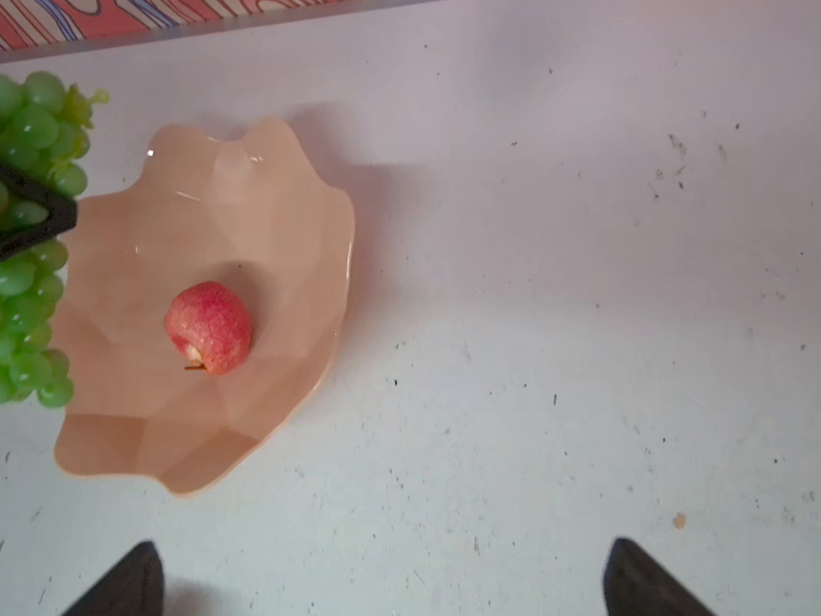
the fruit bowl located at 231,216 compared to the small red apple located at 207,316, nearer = small red apple
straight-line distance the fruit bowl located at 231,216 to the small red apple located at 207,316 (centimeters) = 10.0
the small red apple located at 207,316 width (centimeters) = 6.0
